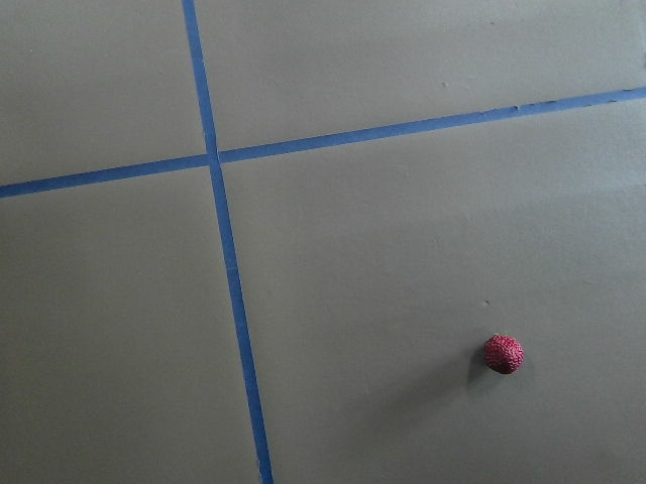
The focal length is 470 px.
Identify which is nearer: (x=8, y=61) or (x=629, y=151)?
(x=8, y=61)

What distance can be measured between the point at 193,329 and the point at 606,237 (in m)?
0.36

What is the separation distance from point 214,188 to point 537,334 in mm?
298

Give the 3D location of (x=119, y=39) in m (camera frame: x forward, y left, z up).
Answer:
(0.391, 0.170, 0.171)

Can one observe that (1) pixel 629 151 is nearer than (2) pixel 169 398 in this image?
No

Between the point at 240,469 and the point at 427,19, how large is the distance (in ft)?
1.34

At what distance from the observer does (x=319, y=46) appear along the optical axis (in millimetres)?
401

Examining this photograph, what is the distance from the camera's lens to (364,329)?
0.39 metres

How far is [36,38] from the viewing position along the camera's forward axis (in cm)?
38.6

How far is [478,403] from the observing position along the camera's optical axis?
0.39 meters

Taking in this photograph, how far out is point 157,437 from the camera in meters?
0.37

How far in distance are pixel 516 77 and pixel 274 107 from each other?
213mm

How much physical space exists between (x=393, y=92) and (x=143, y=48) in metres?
0.21

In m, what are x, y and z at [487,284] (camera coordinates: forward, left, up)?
(0.398, -0.138, -0.034)

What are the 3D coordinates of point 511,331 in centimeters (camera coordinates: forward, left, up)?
(39.7, -15.9, -7.3)

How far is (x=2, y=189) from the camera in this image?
37.7 centimetres

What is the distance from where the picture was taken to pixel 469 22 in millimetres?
411

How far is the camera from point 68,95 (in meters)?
0.39

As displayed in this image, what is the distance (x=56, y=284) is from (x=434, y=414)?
325 millimetres

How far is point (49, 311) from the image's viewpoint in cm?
37.4
